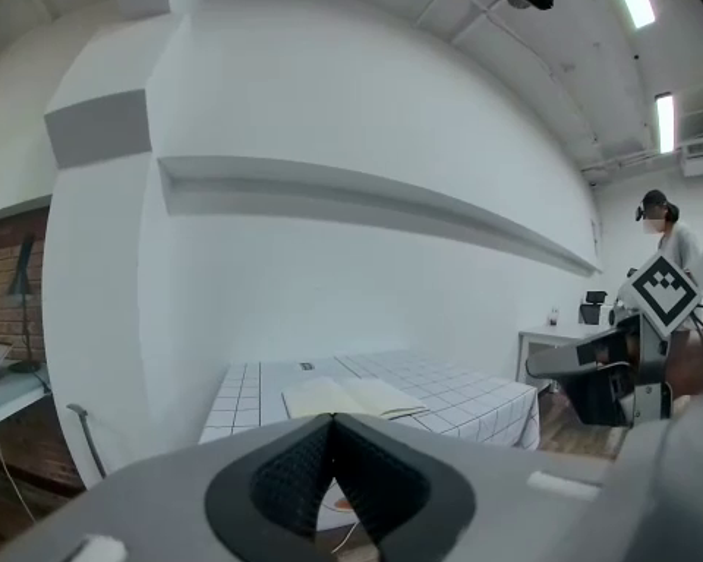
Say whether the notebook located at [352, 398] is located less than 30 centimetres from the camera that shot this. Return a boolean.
false
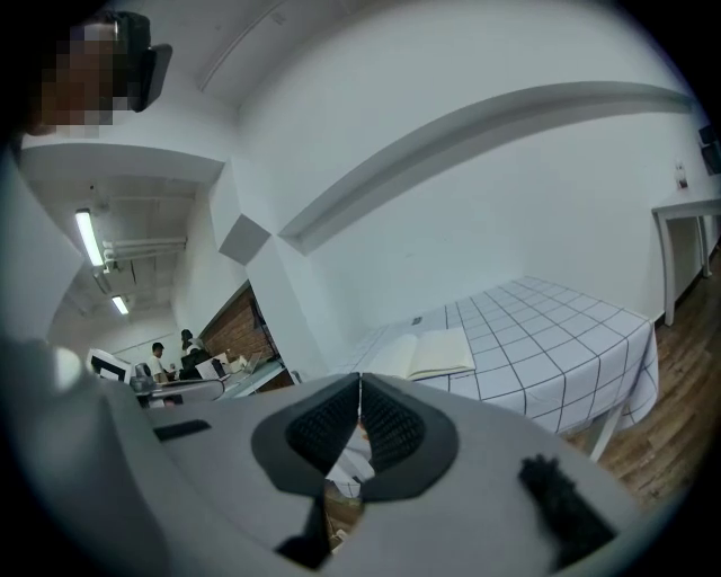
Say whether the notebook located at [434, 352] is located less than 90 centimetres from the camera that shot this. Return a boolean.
true
